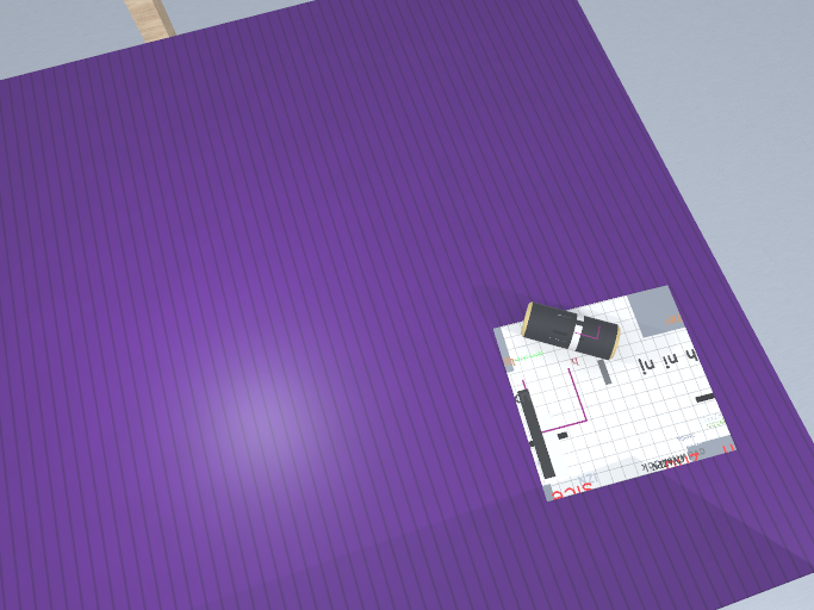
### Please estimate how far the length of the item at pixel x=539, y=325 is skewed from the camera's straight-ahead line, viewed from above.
69°.

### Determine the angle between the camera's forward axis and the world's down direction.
22°.

